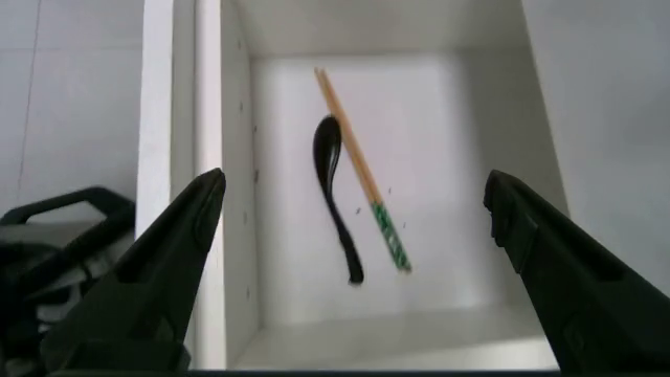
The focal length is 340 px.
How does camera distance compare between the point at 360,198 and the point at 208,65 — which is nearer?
the point at 208,65

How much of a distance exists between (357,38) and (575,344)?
33.9cm

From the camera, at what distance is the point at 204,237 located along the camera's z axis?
0.10 m

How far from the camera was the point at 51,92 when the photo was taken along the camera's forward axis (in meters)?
0.86

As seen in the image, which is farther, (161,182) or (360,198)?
(360,198)

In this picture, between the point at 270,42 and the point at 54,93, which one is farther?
the point at 54,93

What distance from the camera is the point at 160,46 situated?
0.20 meters

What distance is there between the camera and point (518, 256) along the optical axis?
4.16 inches

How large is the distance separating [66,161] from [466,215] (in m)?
0.94

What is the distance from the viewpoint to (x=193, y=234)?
98 mm

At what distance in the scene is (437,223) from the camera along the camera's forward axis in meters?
0.34

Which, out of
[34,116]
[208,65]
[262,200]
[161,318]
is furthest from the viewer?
[34,116]

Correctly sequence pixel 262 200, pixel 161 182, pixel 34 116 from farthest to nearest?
pixel 34 116, pixel 262 200, pixel 161 182

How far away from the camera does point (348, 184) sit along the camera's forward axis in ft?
1.12

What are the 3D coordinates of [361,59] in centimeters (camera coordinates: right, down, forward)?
(2.9, -14.4, 38.0)

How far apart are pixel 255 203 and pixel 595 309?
28.8 cm

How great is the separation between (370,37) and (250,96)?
13.9 centimetres

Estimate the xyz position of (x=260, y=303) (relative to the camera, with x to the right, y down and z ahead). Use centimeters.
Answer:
(-6.8, 10.2, 31.1)

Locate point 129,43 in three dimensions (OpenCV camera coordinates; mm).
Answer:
(-510, -363, 846)

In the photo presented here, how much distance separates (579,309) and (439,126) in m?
0.30

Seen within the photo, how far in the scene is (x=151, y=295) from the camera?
7.4 centimetres

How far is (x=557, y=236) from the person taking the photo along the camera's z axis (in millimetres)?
92

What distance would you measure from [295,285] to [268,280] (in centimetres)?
2.6
